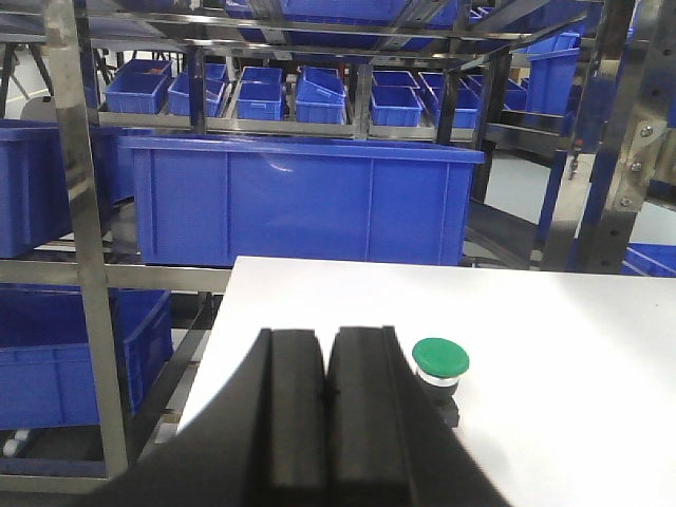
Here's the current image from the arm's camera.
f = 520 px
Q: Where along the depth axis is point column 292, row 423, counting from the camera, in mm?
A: 85 mm
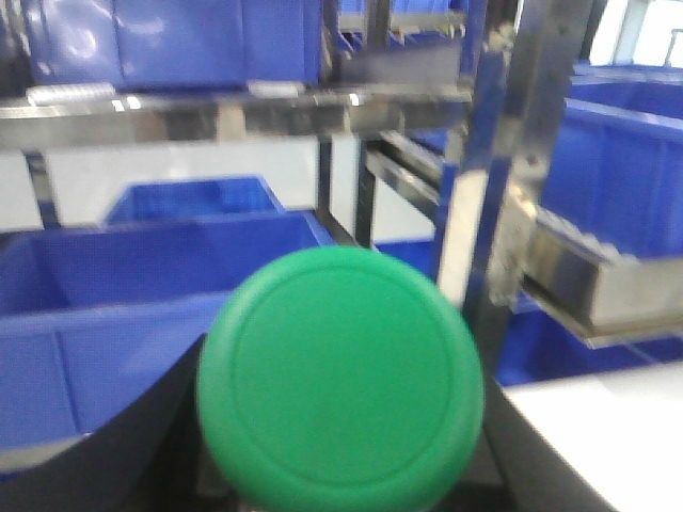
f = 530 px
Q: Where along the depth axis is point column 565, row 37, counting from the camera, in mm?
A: 569 mm
